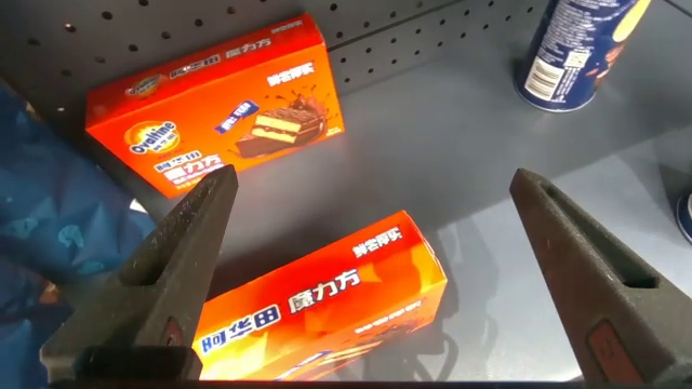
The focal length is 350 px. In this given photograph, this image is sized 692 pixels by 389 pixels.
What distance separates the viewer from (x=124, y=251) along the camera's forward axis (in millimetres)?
265

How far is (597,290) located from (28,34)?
308mm

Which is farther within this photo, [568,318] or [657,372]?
[568,318]

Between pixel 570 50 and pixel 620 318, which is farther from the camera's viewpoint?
pixel 570 50

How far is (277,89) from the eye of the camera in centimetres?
26.1

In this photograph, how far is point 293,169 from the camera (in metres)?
0.31

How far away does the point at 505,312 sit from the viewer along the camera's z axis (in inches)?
9.34

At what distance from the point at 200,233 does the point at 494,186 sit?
245mm

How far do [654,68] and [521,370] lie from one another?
0.31 m

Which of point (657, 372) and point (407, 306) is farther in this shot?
point (407, 306)

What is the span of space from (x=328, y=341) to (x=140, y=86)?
21.4 cm

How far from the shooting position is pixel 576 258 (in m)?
0.09

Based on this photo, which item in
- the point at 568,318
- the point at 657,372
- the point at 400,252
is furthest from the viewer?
the point at 400,252

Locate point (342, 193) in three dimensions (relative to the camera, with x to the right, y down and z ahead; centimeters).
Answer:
(-0.4, -0.4, 29.5)

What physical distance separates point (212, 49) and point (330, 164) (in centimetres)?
12.6

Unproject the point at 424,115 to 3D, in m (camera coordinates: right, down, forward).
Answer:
(0.070, -0.076, 0.325)

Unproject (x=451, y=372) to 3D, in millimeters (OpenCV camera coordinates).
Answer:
(66, 109, 224)

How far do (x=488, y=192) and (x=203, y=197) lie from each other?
0.23m

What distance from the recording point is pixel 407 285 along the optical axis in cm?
15.5

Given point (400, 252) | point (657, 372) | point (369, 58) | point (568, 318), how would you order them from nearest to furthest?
1. point (657, 372)
2. point (568, 318)
3. point (400, 252)
4. point (369, 58)

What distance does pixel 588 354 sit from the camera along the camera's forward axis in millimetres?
85

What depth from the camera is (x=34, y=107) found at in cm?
25.0

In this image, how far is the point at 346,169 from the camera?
1.005 feet
